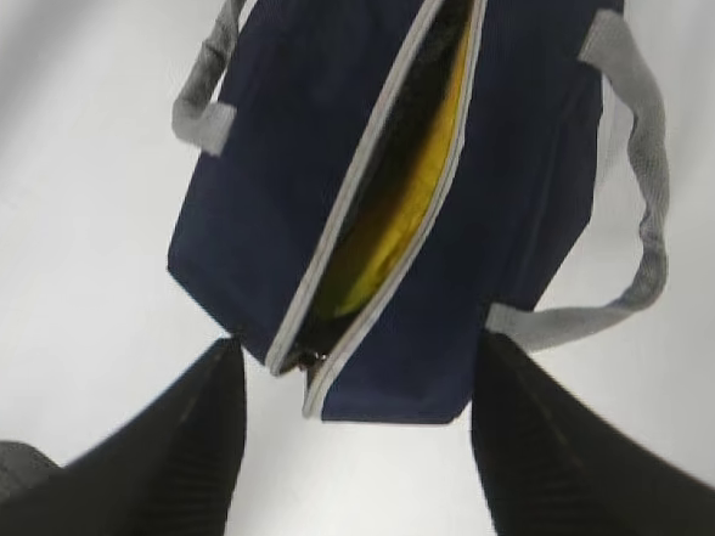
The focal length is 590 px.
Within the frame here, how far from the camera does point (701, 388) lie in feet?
1.19

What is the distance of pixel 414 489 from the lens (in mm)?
397

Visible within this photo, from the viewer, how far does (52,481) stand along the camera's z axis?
73 mm

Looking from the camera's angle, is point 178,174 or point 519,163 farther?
point 178,174

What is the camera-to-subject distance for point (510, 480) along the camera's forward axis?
9.8 cm

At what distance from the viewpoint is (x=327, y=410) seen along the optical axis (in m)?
0.23

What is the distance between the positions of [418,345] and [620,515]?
14.9 cm

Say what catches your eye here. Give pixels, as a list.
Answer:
- banana [390, 215]

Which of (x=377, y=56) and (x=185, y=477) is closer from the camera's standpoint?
(x=185, y=477)

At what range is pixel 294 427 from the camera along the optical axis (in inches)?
16.48

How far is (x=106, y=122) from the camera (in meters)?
0.47

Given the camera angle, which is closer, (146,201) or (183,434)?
(183,434)

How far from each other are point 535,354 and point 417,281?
7.96 inches

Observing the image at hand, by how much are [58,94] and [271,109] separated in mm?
346

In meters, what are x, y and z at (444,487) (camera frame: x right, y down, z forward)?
(0.056, 0.143, 0.393)

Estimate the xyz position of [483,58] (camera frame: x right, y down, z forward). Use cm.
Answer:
(4.5, -7.4, 21.0)

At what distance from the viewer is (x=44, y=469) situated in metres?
0.46

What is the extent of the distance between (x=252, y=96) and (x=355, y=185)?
51 millimetres
